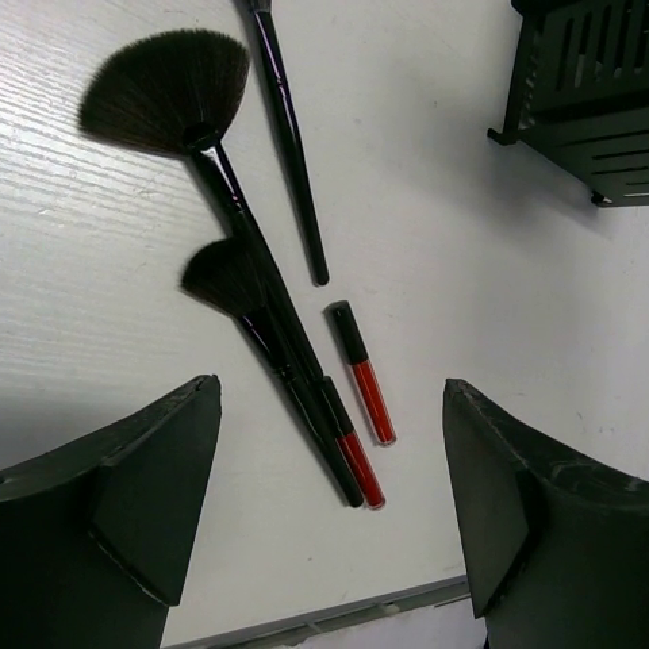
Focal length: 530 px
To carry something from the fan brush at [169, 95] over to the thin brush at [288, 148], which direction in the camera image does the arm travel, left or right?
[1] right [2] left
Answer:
1
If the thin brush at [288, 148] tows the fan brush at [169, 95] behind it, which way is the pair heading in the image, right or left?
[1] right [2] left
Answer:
1
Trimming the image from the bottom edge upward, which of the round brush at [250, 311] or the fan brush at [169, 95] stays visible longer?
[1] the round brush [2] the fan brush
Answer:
2
